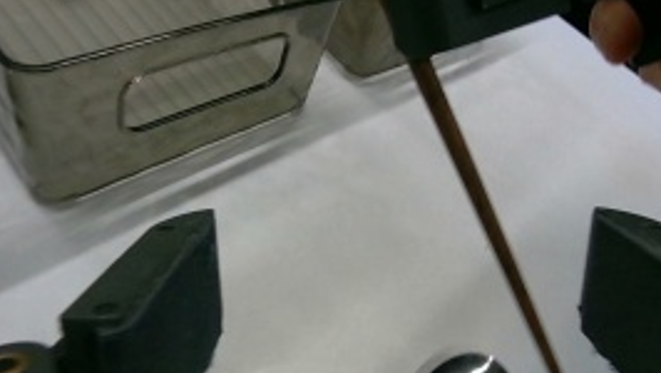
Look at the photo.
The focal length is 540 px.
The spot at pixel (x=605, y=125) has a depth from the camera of 39.7 centimeters.
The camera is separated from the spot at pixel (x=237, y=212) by 25.6 centimeters.
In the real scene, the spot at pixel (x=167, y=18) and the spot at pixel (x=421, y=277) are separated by 20.9 centimeters, point to point.
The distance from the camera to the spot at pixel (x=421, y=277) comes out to 26.3 centimeters.
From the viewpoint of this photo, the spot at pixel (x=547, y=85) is 40.7 centimeters away.
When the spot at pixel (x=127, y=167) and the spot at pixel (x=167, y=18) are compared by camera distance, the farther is the spot at pixel (x=167, y=18).
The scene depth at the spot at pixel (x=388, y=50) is 33.5 centimeters.
